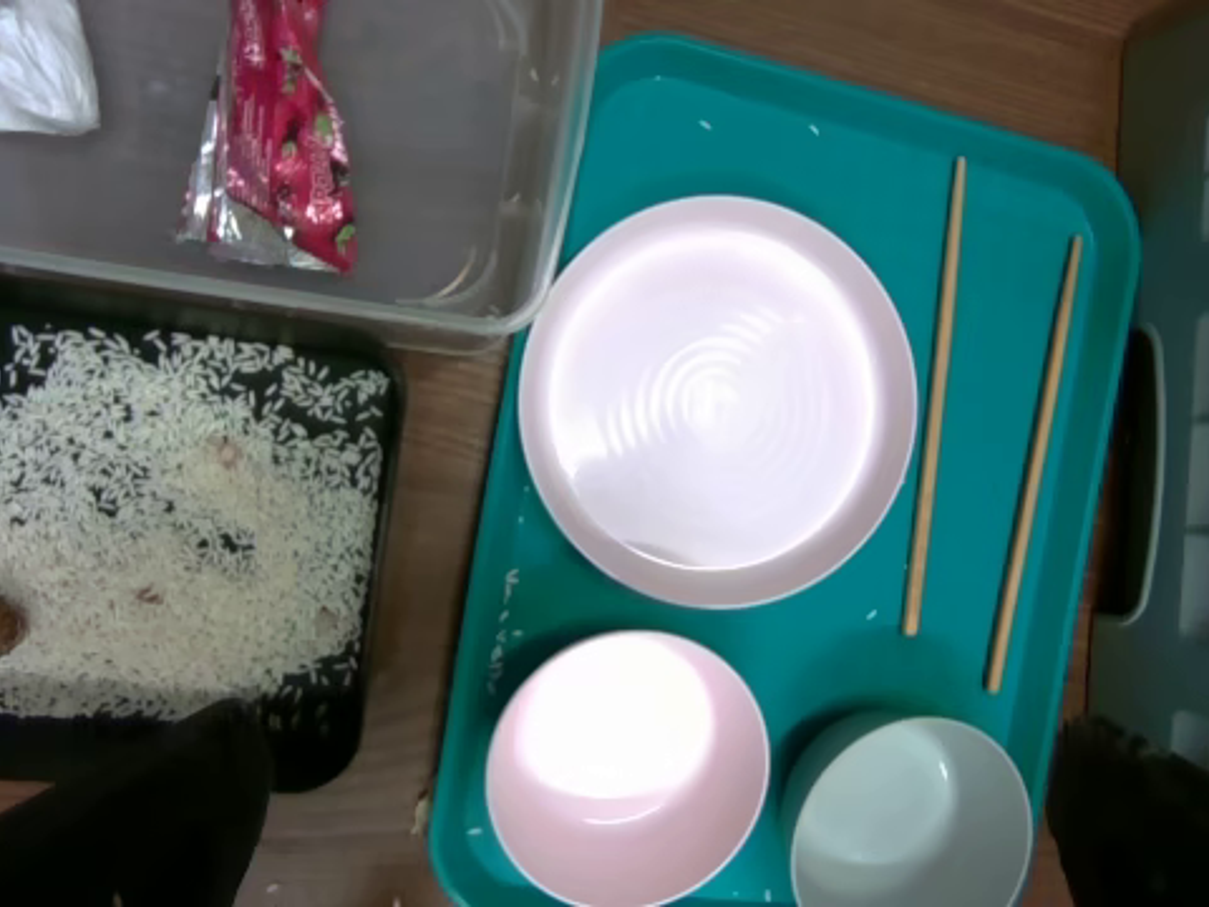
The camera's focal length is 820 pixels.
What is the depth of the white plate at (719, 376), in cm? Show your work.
True span ≈ 18.5 cm
Opposite edges: (717, 197), (717, 605)
Span in pixels = 605 - 197 = 408 px
Depth = focal length × true span / span in pixels = 820 × 18.5 / 408 = 37.2 cm
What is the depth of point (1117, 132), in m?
0.435
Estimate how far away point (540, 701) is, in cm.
35.9
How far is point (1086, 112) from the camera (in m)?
0.431
